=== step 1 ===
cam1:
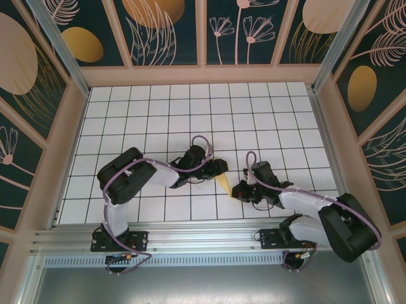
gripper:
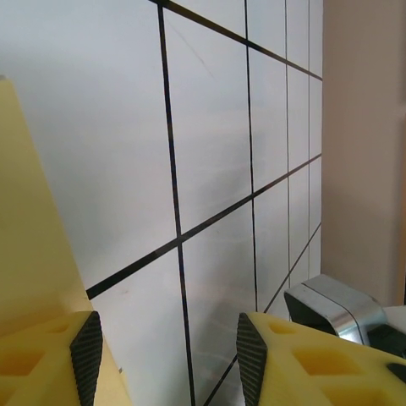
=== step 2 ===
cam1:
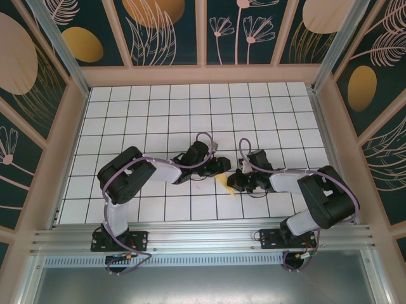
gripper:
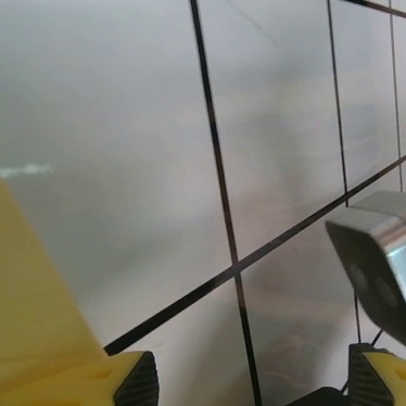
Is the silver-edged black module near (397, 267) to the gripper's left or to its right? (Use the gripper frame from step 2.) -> right
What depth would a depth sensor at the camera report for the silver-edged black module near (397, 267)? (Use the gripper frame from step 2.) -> ~111 mm
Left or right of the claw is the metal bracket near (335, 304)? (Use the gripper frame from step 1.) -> right
